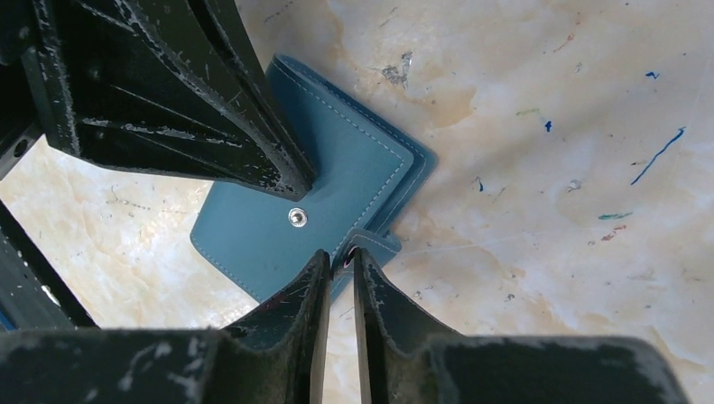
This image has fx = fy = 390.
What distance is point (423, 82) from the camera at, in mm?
157
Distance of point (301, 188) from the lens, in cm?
15.8
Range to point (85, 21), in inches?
3.8
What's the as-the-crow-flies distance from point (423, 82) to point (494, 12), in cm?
3.5
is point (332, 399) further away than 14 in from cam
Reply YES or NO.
NO.
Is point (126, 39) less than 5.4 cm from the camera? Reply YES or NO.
NO.
